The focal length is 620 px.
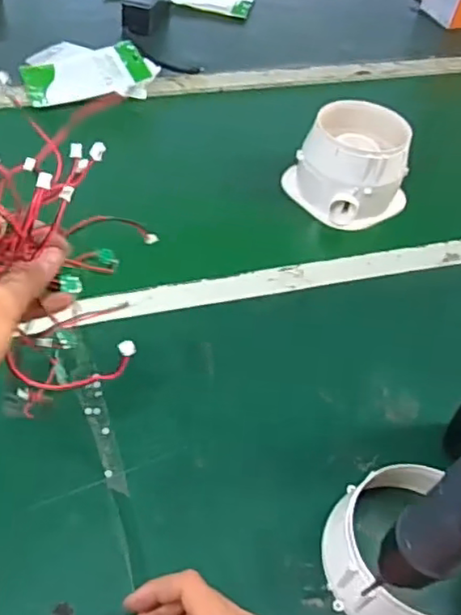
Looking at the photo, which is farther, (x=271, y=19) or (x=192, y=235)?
(x=271, y=19)

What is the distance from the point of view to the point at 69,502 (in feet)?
1.537

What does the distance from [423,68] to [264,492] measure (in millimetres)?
810

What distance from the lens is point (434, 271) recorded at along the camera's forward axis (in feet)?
2.391

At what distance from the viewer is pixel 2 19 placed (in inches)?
43.46

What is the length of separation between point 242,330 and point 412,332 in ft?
0.556

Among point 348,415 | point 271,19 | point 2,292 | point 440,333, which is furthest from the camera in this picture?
point 271,19

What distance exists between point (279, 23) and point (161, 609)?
1.065 m

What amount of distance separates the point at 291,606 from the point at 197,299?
30.1cm

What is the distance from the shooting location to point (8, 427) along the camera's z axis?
0.477 m

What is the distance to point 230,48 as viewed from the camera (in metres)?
1.130

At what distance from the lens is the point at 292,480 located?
20.92 inches

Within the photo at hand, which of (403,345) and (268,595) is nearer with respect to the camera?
(268,595)

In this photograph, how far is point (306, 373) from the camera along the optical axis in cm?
60.1

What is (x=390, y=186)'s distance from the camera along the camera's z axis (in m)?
0.772

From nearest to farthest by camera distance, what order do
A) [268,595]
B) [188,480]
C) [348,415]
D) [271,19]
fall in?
[268,595]
[188,480]
[348,415]
[271,19]

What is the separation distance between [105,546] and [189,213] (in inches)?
21.50

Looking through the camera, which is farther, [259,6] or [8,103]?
[259,6]

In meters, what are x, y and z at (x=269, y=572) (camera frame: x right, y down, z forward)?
(0.029, 0.201, 0.478)

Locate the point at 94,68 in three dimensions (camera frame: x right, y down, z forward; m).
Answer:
(-0.206, -0.358, 0.919)

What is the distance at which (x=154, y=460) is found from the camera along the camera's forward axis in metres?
0.522

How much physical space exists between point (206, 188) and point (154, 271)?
0.144 meters

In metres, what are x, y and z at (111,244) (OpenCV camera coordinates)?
(-0.177, -0.092, 0.907)
